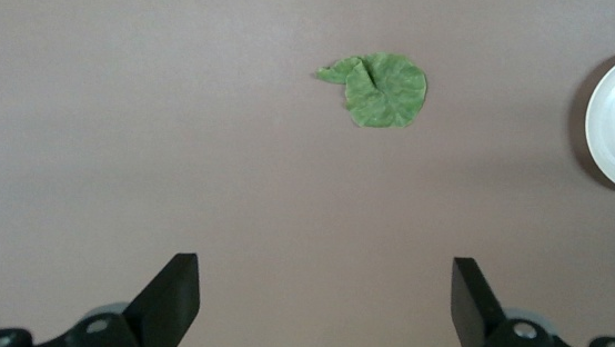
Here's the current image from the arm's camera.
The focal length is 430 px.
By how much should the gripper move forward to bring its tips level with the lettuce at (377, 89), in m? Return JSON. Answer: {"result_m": 0.440}
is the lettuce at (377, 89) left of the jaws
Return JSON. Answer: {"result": false}
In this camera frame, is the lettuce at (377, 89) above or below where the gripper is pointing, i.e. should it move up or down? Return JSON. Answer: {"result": "up"}
